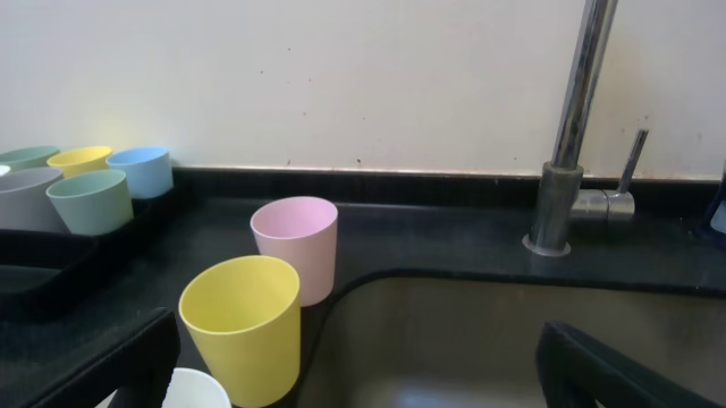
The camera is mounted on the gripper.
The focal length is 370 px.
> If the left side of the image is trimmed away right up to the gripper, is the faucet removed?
no
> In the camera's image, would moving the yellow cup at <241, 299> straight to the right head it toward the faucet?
yes
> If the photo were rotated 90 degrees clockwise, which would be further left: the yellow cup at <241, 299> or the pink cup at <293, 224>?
the yellow cup
